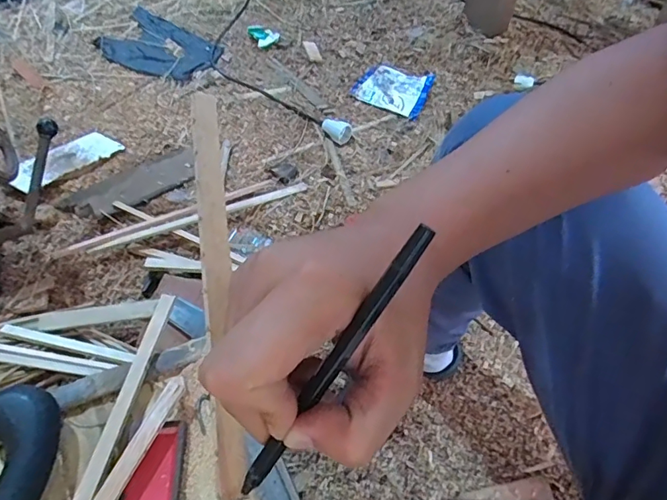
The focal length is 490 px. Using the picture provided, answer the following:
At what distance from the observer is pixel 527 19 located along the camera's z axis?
4.249 ft

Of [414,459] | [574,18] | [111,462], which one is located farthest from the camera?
[574,18]

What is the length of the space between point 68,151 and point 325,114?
548 mm

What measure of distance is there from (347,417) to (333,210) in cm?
83.1

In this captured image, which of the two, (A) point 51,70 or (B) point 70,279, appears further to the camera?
(A) point 51,70

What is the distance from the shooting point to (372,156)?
3.553 feet

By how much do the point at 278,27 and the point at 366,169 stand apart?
1.893ft

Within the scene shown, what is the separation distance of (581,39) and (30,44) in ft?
4.649

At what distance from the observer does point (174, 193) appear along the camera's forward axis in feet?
3.334

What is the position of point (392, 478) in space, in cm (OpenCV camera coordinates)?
(8.6, 32.9, 71.1)

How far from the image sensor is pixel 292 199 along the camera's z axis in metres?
1.014

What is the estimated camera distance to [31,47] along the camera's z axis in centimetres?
127.8

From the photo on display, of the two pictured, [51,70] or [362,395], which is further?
[51,70]

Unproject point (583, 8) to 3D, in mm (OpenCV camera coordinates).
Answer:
(671, -647, 1291)

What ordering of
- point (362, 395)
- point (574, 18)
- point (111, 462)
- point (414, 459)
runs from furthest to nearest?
point (574, 18)
point (414, 459)
point (111, 462)
point (362, 395)

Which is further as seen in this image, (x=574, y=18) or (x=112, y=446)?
(x=574, y=18)

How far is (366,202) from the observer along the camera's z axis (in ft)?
3.300

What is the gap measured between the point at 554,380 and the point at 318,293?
0.326 m

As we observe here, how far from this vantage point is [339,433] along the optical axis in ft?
0.603

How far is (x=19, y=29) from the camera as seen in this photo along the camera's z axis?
1319mm

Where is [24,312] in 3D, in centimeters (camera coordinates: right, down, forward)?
(-47.9, 9.6, 78.8)

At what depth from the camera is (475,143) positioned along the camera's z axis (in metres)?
0.292

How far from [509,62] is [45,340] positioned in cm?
114.3
